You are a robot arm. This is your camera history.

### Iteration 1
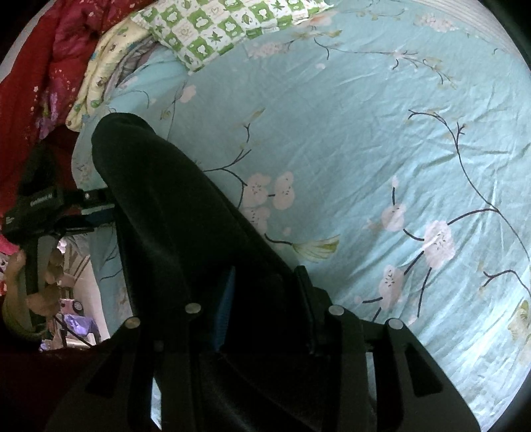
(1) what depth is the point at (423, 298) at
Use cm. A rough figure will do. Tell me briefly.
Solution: 9 cm from the camera.

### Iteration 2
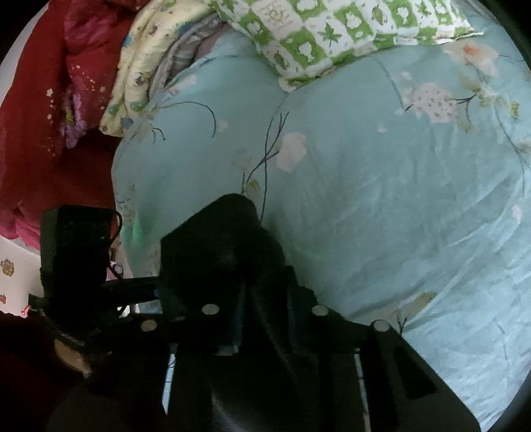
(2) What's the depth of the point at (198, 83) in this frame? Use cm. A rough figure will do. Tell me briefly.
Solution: Its depth is about 22 cm.
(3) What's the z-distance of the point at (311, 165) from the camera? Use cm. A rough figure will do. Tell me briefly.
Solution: It's 14 cm away.

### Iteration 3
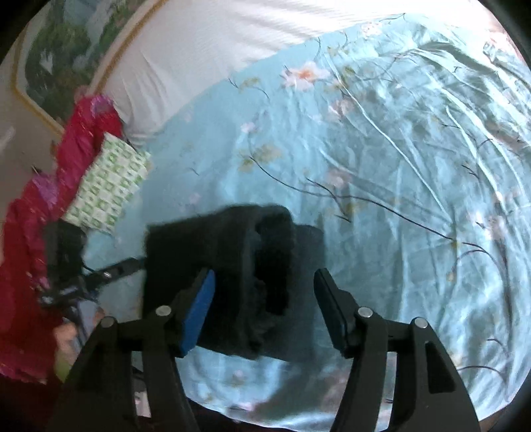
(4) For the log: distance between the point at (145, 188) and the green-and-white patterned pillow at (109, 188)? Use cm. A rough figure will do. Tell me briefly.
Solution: It's about 17 cm.
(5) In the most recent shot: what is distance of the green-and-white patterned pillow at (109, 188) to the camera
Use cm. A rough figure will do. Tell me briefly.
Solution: Roughly 56 cm from the viewpoint.
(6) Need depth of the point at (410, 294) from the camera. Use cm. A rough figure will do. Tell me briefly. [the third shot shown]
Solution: I'd estimate 12 cm.
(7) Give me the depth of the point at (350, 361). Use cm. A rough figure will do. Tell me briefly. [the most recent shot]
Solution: Roughly 12 cm from the viewpoint.
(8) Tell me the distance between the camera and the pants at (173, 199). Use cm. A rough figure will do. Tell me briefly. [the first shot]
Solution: That's 13 cm.
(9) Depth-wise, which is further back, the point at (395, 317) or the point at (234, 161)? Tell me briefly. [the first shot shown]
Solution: The point at (234, 161) lies farther out.
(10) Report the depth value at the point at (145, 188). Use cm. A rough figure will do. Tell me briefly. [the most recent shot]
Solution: I'd say 55 cm.
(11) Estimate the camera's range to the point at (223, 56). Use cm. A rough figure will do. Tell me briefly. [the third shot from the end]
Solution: 27 cm.
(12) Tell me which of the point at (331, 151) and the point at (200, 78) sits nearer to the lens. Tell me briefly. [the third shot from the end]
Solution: Closer: the point at (331, 151)
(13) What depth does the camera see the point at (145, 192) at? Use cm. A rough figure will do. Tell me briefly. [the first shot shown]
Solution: Depth: 13 cm.
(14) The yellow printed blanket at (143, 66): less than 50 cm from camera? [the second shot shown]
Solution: Yep
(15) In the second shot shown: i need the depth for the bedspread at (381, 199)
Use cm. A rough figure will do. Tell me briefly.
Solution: 11 cm, roughly.
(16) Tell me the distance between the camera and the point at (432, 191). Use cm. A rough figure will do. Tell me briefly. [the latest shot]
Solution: 13 cm or so.
